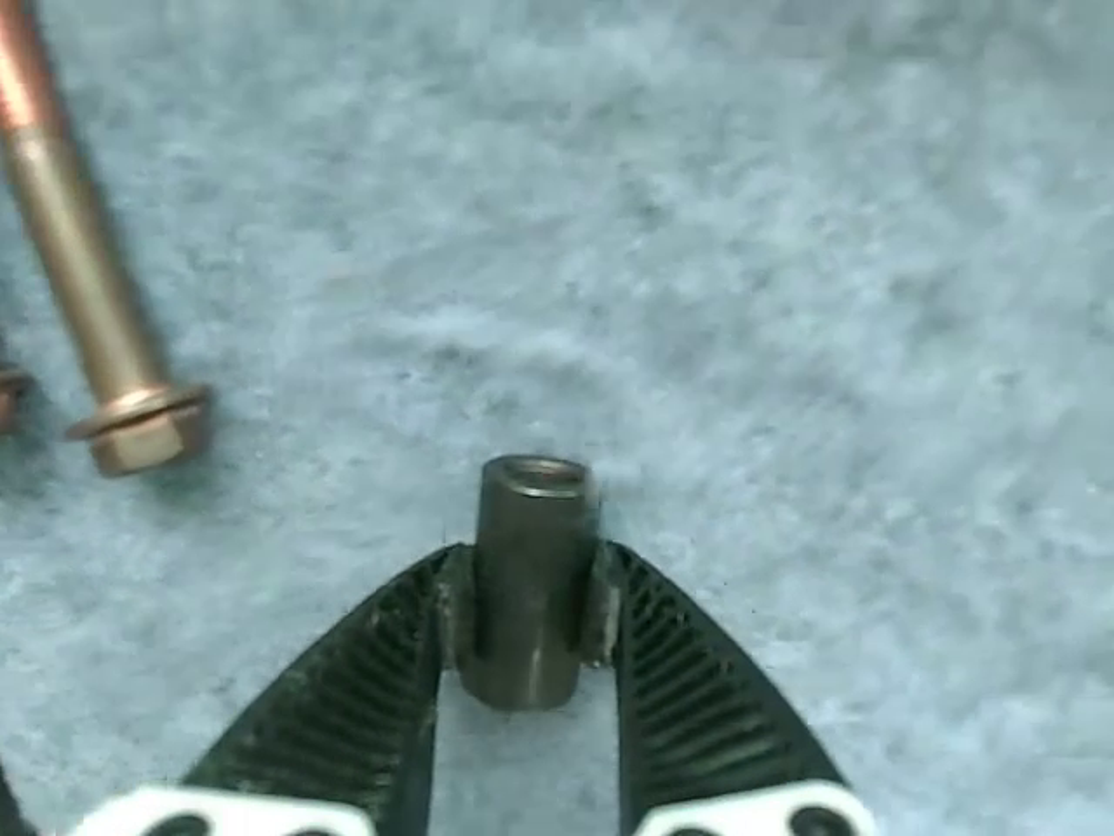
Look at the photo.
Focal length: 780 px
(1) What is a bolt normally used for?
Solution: It is used to fasten parts together.
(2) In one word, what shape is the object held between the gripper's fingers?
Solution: Cylindrical
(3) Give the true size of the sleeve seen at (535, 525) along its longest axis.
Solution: about 4 cm
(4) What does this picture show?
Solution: A gripper with two black ribbed fingers holds a dark metal cylinder above a mottled blue-grey surface, with a long flanged bolt lying to the left.
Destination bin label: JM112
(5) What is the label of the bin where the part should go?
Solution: JM112
